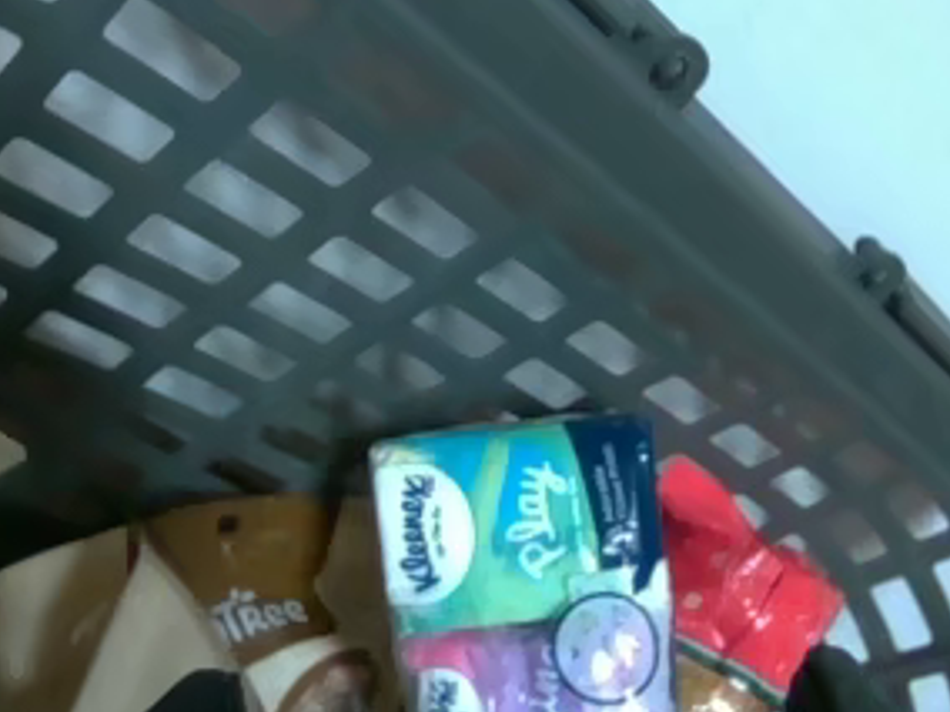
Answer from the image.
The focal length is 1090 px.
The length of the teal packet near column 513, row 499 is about 73 mm.
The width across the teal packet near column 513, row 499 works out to 50 mm.
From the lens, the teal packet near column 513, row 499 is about 284 mm away.
